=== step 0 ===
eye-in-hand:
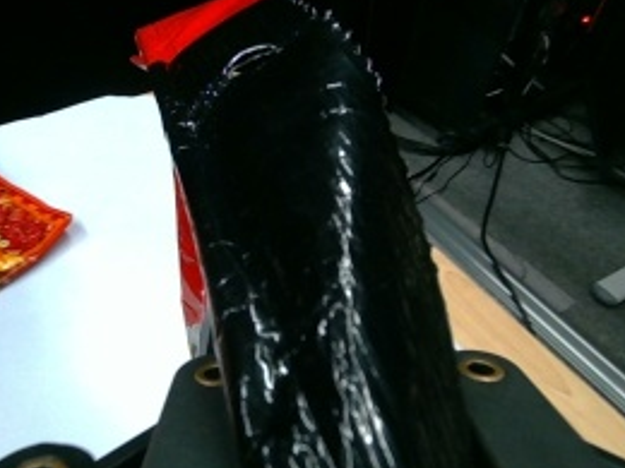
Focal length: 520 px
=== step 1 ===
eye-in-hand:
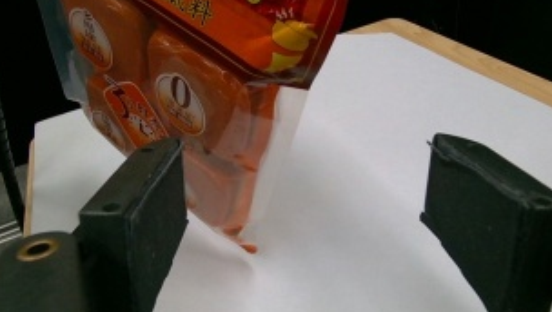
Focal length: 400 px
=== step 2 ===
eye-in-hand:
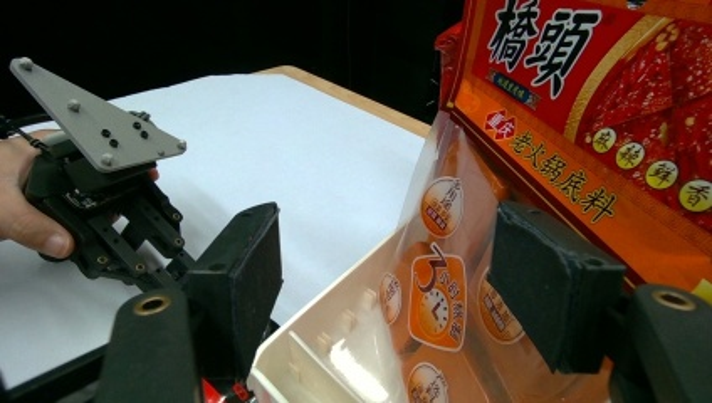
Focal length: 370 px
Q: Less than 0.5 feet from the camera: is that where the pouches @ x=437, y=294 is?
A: No
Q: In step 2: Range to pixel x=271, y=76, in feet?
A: 2
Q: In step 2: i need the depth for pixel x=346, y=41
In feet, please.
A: 5
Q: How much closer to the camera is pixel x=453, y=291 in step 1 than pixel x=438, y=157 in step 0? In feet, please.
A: 5
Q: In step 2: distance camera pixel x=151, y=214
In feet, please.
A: 1
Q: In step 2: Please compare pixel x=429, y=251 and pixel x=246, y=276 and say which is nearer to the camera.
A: pixel x=246, y=276
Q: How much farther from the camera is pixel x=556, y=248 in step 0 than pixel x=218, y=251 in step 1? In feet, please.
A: 4
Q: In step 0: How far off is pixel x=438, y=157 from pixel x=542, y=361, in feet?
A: 4
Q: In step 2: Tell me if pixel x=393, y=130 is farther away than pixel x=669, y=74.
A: Yes
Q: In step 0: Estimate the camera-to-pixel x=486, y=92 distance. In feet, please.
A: 5
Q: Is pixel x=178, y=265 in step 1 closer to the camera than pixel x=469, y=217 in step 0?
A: Yes
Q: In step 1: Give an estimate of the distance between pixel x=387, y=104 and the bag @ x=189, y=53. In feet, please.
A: 1
